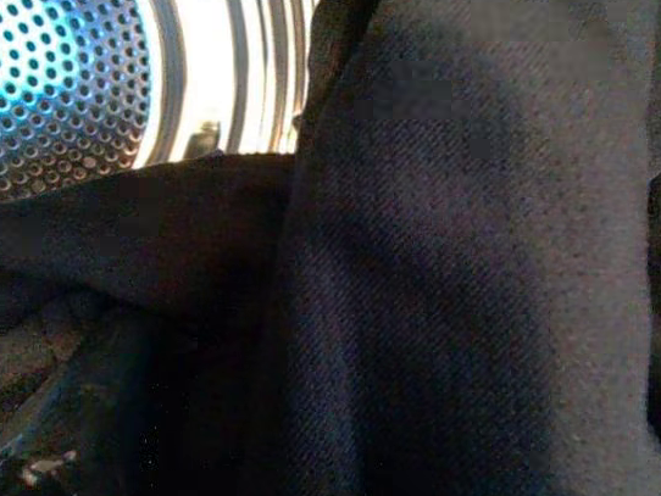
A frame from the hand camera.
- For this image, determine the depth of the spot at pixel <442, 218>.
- 5.4 cm
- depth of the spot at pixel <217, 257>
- 7.5 cm
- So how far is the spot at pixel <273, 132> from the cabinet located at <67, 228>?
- Cabinet not visible
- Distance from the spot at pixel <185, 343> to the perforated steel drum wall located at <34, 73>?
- 38.2 cm
